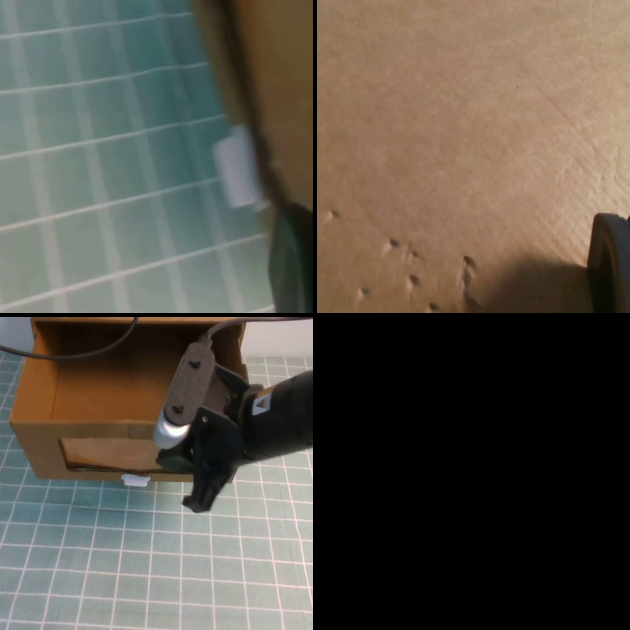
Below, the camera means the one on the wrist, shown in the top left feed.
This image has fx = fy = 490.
Depth of the spot at x=168, y=294 from the viewer? A rough figure will do. Say it as you would aloud. -> Thirty-five centimetres
how far away is the spot at x=51, y=132 from the camera in this shot
A rough figure will do. Say it as you would aloud. -> Thirty-seven centimetres
How far from the camera would you say the spot at x=187, y=168 is? A rough figure will do. Say it as you would aloud. -> Thirty-nine centimetres
